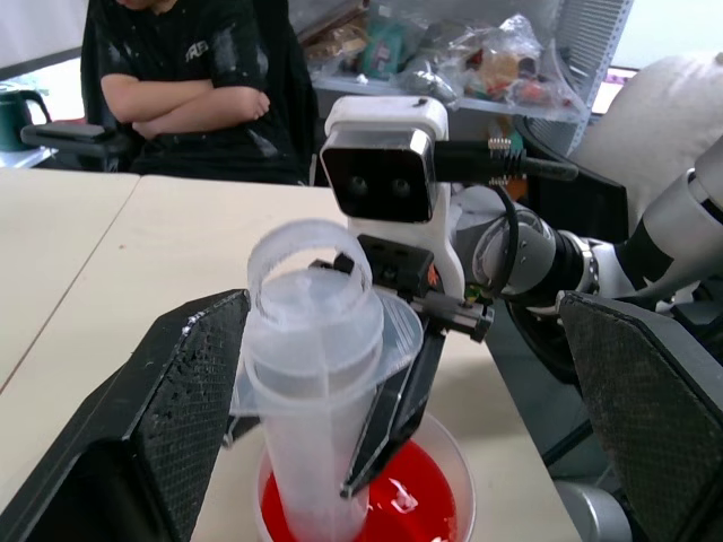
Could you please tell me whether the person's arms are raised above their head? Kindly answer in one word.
No
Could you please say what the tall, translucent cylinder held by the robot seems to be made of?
It seems to be made of translucent plastic.
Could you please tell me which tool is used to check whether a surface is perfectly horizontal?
A spirit level
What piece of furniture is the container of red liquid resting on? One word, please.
Table
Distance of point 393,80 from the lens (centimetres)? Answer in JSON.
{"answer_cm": 143}
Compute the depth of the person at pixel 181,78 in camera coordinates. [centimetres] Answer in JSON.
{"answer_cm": 100}
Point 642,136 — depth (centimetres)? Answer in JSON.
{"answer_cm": 83}
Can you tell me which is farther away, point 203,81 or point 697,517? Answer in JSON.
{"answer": "point 203,81"}
